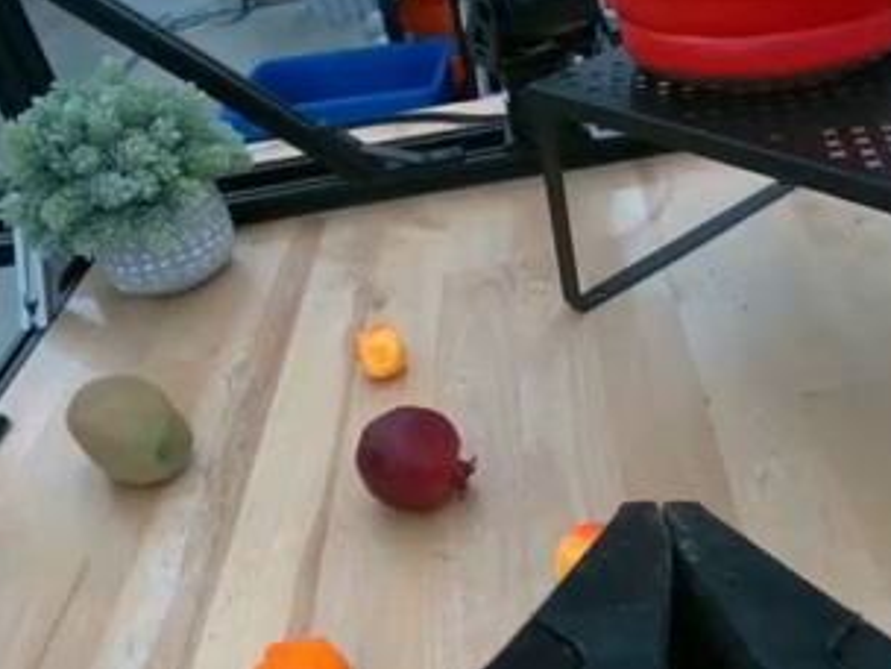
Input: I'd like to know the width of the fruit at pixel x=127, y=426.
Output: That'd be about 6.5 centimetres.
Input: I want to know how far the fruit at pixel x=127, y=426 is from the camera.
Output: That's 47.0 centimetres.
